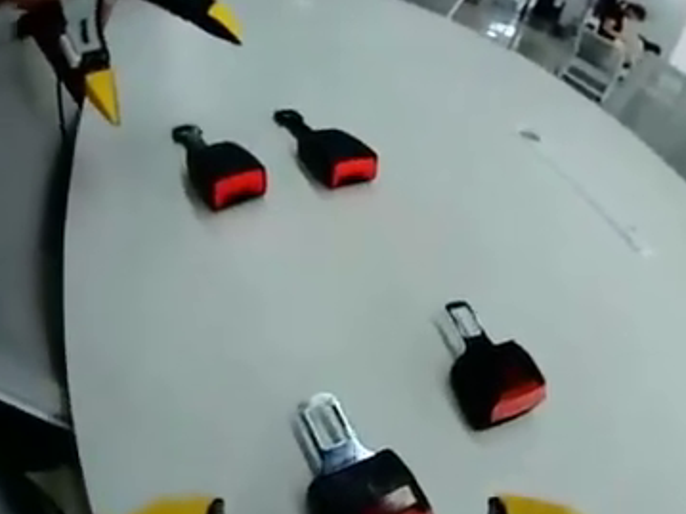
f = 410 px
### Depth reading at the spot at pixel column 362, row 392? Use m. Just the number.
0.224

### Estimate how far from the lens the spot at pixel column 270, row 404 is. Use m. Just the number.
0.210

### distance from camera to the spot at pixel column 476, row 432? Use m. Just the number.
0.216

### Work out how far the spot at pixel column 530, row 484 is from the camera's viewpoint. Use m. Just the number.
0.196

